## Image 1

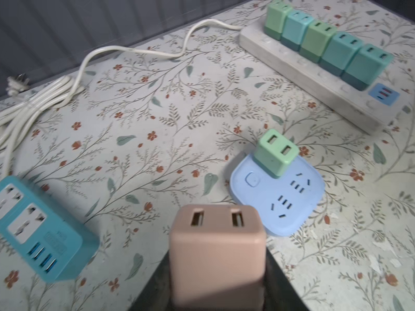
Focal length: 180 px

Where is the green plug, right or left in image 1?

right

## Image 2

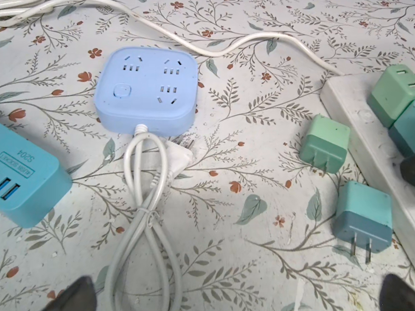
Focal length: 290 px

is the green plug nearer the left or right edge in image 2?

right

